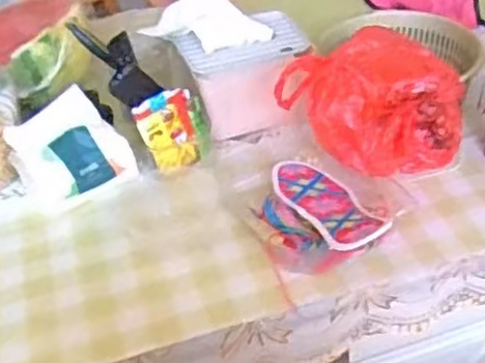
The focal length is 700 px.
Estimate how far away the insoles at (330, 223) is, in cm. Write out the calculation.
Edge pixels: (272, 168), (374, 242)
Real span ≈ 14.1 cm
Span in pixels = √((374 − 272)² + (242 − 168)²) = 126 px
Depth = focal length × real span ÷ span in pixels = 700 × 14.1 ÷ 126 = 78.3 cm
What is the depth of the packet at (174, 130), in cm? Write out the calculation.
Edge pixels: (158, 94), (190, 165)
Real span ≈ 9.8 cm
Span in pixels = √((190 − 158)² + (165 − 94)²) = 78 px
Depth = focal length × real span ÷ span in pixels = 700 × 9.8 ÷ 78 = 87.9 cm
